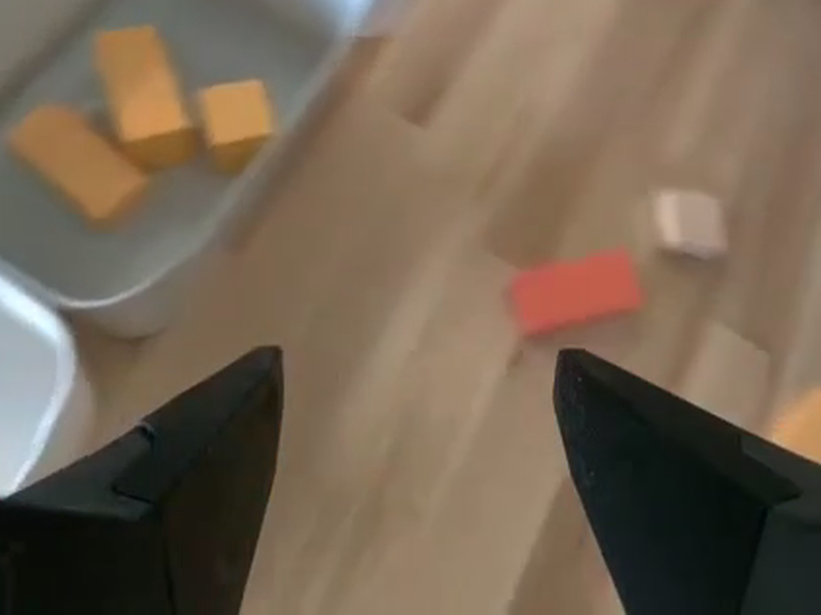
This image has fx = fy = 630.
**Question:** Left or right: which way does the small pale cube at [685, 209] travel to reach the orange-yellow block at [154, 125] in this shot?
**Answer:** left

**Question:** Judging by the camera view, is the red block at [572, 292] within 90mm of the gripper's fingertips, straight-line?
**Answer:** nope

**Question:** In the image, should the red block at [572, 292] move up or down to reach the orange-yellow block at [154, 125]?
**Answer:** up

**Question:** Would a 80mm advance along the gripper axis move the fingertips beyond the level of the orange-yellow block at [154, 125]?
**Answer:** nope

